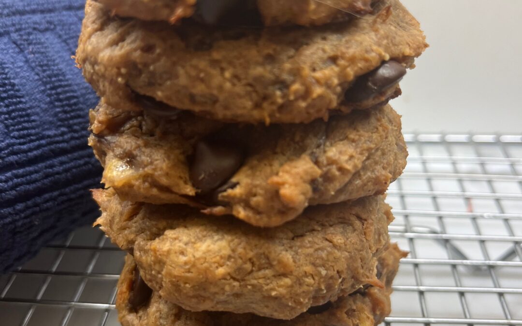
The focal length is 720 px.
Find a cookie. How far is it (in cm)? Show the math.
Position in the image: (246, 162)
Edge pixels: (97, 156), (405, 164)
Span in pixels = sqrt((405 - 97)^2 + (164 - 156)^2) = 308 px
Physical span: about 6.3 cm
Distance from the camera = focal length * physical span / span in pixels = 720 * 6.3 / 308 = 14.7 cm
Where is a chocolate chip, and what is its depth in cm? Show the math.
Position in the image: (376, 82)
Edge pixels: (345, 98), (403, 66)
Span in pixels = sqrt((403 - 345)^2 + (98 - 66)^2) = 66 px
Physical span: about 1.3 cm
Distance from the camera = focal length * physical span / span in pixels = 720 * 1.3 / 66 = 14.2 cm
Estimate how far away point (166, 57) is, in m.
0.136
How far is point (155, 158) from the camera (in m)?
0.146
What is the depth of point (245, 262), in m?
0.145
